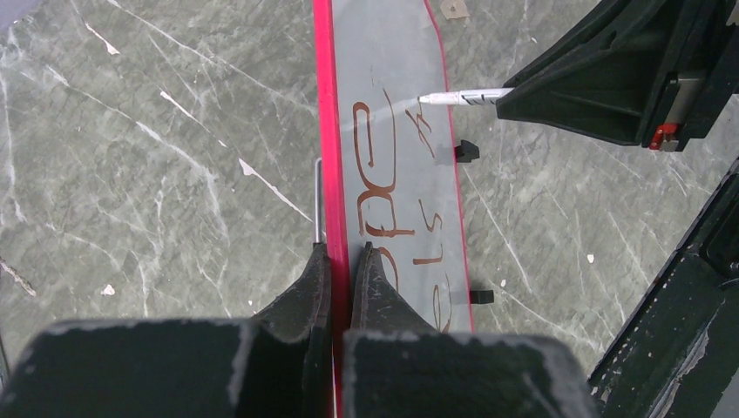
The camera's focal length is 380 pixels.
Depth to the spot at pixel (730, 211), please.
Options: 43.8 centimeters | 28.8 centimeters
43.8 centimeters
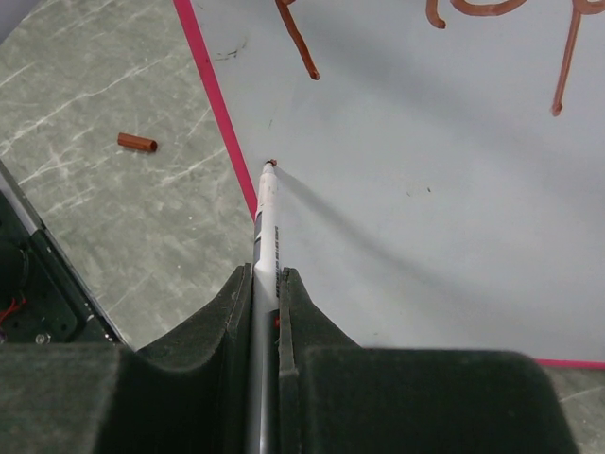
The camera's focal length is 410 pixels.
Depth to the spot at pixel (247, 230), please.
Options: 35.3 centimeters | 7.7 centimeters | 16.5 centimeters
35.3 centimeters
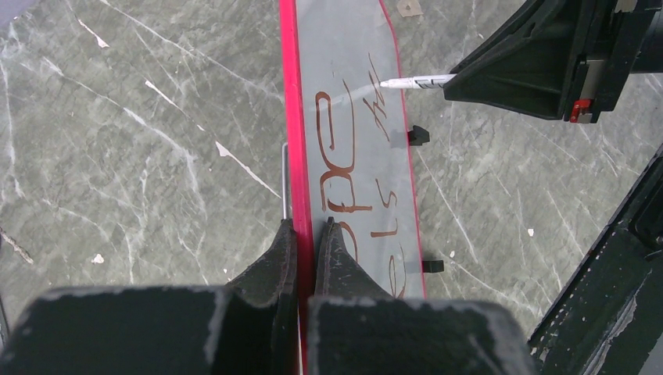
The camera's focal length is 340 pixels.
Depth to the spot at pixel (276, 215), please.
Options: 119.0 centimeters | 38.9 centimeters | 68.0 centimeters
38.9 centimeters
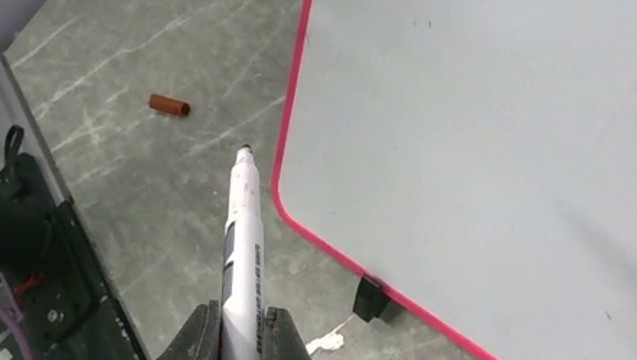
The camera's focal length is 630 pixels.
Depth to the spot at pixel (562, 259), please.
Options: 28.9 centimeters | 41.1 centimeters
28.9 centimeters
